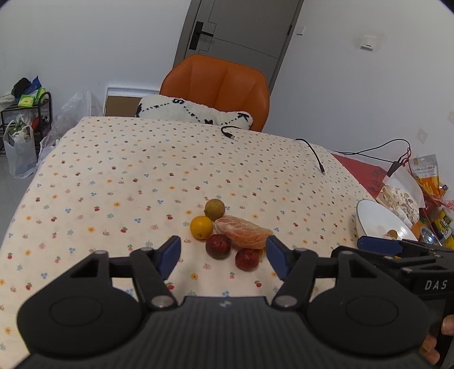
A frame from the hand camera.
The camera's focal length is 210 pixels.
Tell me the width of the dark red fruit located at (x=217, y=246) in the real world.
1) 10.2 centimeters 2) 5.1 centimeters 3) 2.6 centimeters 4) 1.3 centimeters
3
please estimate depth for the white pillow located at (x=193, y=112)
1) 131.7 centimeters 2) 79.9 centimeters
2
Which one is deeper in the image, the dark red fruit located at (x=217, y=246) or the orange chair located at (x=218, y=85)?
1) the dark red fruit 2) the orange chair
2
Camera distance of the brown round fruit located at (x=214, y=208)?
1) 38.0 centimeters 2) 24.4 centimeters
2
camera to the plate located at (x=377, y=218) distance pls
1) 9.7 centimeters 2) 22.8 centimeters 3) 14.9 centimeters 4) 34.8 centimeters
4
